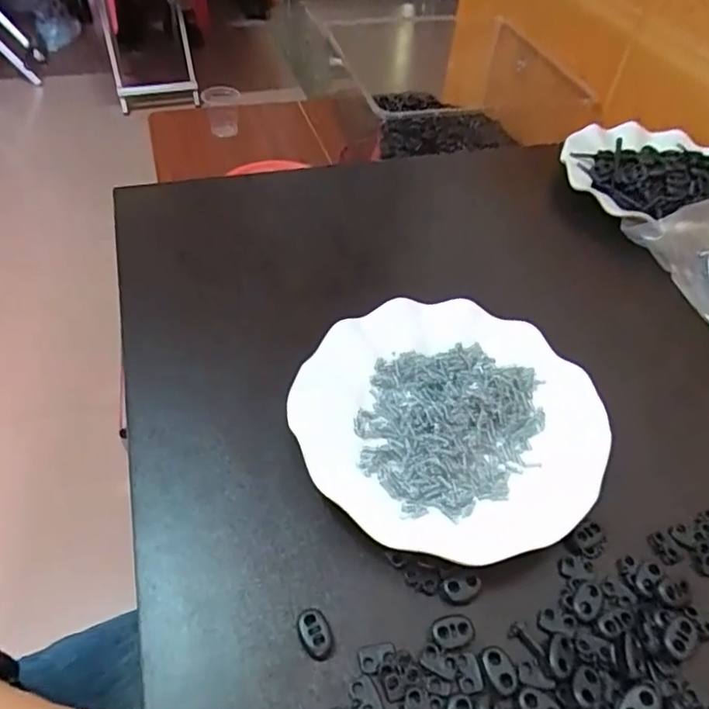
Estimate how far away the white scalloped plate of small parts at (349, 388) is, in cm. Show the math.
Endpoints: (291, 431), (611, 431)
Actual size ≈ 19.9 cm
Apparent size = 611 - 291 = 320 px
Focal length ≈ 570 px
Distance = focal length * actual size / apparent size = 570 * 19.9 / 320 = 35.4 cm
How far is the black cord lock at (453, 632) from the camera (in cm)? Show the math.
Endpoints: (431, 632), (474, 632)
Actual size ≈ 2.2 cm
Apparent size = 474 - 431 = 43 px
Distance = focal length * actual size / apparent size = 570 * 2.2 / 43 = 29.2 cm
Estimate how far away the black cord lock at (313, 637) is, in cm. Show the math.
Endpoints: (304, 609), (325, 659)
Actual size ≈ 2.7 cm
Apparent size = sqrt((325 - 304)^2 + (659 - 609)^2) = 54 px
Distance = focal length * actual size / apparent size = 570 * 2.7 / 54 = 28.5 cm
